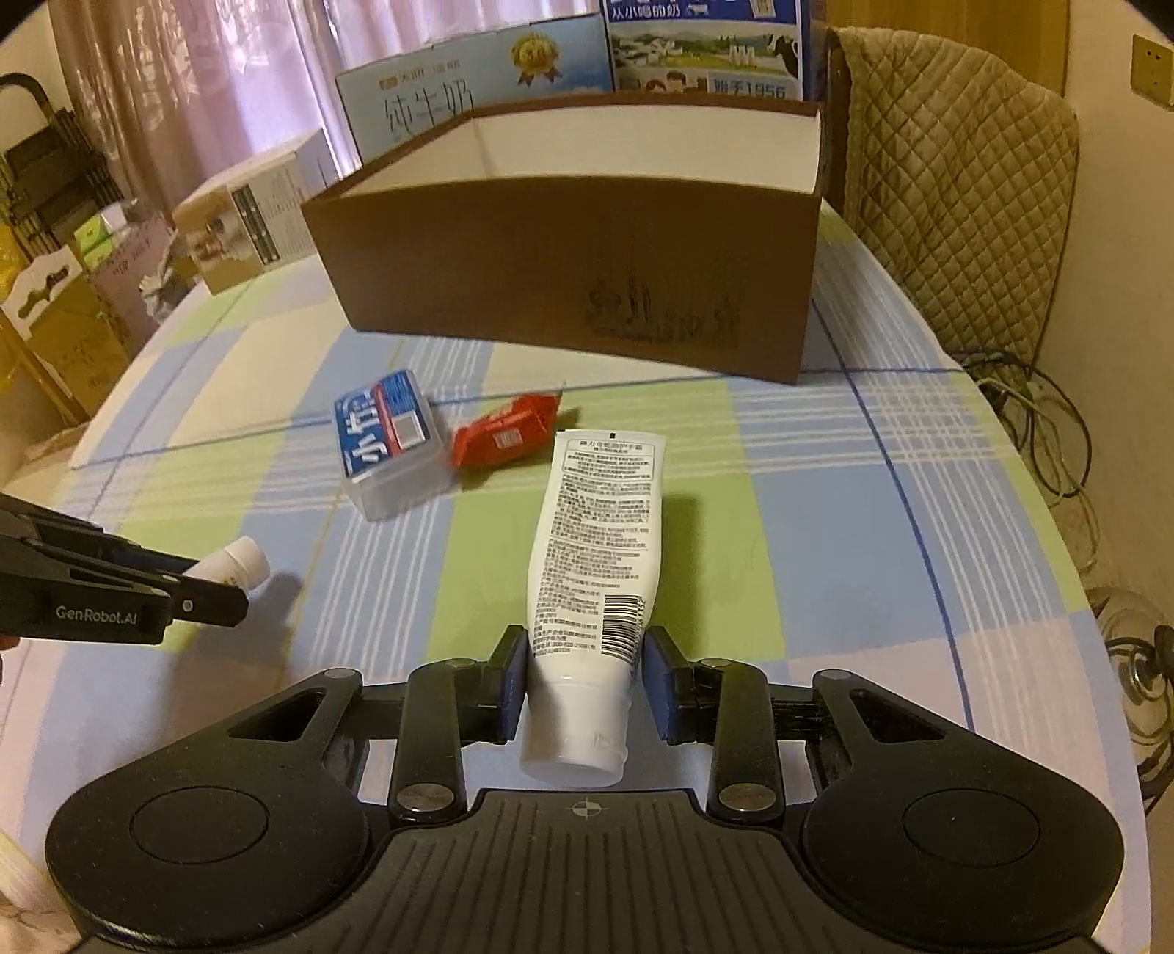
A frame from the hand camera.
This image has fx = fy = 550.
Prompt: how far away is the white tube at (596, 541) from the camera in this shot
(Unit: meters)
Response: That's 0.163 m.

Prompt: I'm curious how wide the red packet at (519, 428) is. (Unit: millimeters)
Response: Roughly 27 mm.

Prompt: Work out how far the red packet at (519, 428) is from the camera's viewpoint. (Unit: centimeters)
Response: About 26.8 cm from the camera.

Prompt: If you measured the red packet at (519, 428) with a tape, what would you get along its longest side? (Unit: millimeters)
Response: Probably 58 mm.

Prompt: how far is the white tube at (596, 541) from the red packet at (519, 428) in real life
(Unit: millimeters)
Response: I get 121 mm.

